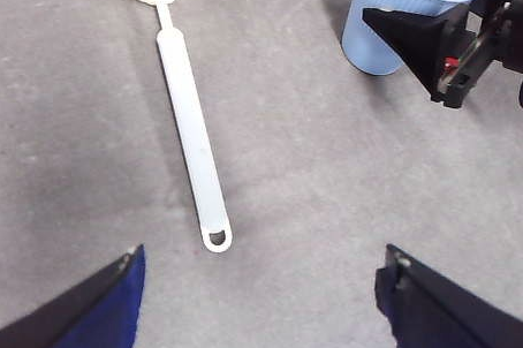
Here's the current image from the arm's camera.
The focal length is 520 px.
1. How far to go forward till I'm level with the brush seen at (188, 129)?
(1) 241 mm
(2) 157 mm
(1) 241 mm
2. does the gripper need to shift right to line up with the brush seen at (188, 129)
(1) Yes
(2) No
(2) No
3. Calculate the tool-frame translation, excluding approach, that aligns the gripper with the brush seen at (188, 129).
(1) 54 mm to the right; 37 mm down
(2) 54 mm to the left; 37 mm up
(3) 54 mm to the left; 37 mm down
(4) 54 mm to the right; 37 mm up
(3) 54 mm to the left; 37 mm down
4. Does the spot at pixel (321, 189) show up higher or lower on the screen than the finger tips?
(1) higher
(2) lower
(1) higher
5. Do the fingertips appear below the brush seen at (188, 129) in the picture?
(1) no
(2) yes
(2) yes
